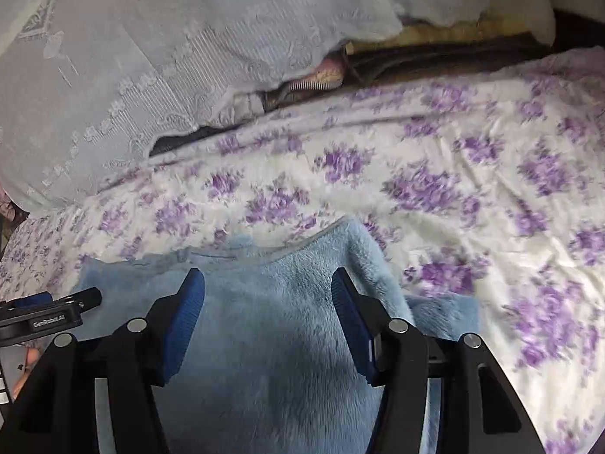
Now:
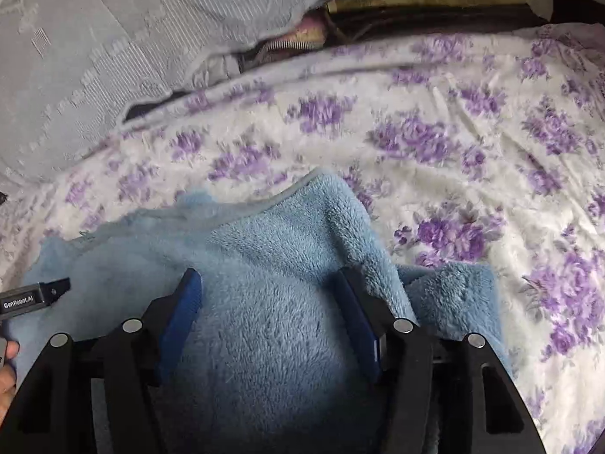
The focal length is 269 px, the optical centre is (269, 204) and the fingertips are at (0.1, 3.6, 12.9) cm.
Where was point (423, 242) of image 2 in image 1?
[425, 279]
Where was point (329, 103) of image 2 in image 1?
[351, 155]
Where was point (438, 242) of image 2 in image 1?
[437, 280]
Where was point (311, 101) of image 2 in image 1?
[335, 152]
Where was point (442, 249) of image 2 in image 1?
[440, 285]
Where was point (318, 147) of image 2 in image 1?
[342, 195]
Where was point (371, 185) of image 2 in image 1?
[386, 231]
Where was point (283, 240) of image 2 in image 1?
[315, 269]
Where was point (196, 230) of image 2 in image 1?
[248, 267]
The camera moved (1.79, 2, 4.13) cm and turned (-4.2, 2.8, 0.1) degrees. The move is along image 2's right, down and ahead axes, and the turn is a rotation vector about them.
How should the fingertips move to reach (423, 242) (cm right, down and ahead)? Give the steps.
In image 1: (425, 279)
Lens distortion: too large to triangulate
Depth ≈ 12.7 cm
Right of the camera ≈ 8.3 cm
Down from the camera ≈ 2.0 cm
From the fingertips = (right, down, depth) − fingertips = (8.3, 2.0, 12.7) − (0.1, 3.6, 12.9) = (8.2, -1.6, -0.2) cm
If I closed now, would that point be between the fingertips? no
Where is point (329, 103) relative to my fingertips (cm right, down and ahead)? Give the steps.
In image 1: (351, 155)
Lens distortion: too large to triangulate
Depth ≈ 23.1 cm
Right of the camera ≈ 5.6 cm
Down from the camera ≈ -9.4 cm
From the fingertips = (right, down, depth) − fingertips = (5.6, -9.4, 23.1) − (0.1, 3.6, 12.9) = (5.5, -13.0, 10.2) cm
If I closed now, would that point be between the fingertips? no
